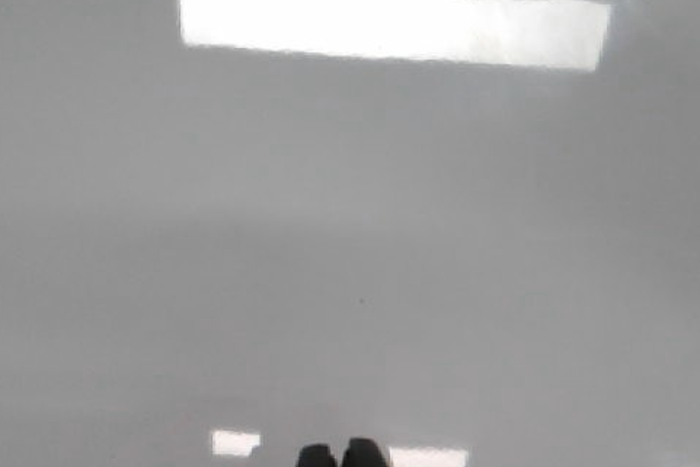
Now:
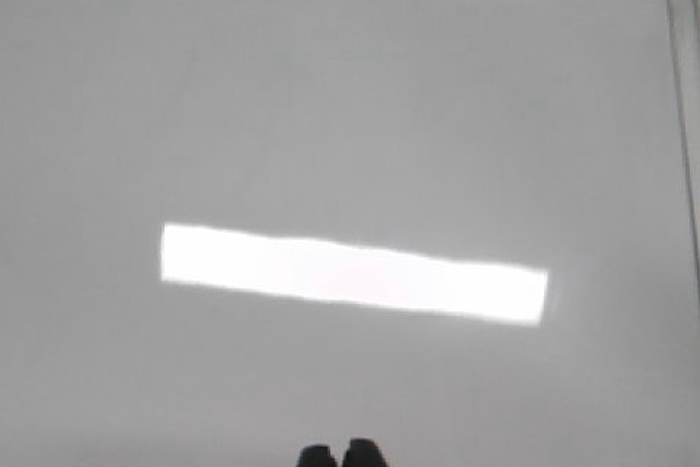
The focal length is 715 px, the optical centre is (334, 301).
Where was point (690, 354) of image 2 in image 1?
out of view
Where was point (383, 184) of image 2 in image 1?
out of view
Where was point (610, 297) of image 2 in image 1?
out of view
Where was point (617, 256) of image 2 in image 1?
out of view
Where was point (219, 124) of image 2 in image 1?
out of view
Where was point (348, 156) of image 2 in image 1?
out of view
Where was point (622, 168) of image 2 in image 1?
out of view
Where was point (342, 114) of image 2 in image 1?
out of view
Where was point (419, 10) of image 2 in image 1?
out of view
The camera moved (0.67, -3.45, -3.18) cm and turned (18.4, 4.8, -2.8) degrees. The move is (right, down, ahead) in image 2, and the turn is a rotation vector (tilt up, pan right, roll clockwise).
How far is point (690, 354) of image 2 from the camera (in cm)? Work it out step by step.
Match in image 1: out of view, so can't triangulate
Depth ≈ 35.3 cm
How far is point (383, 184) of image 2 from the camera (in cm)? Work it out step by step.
Match in image 1: out of view, so can't triangulate
Depth ≈ 37.2 cm
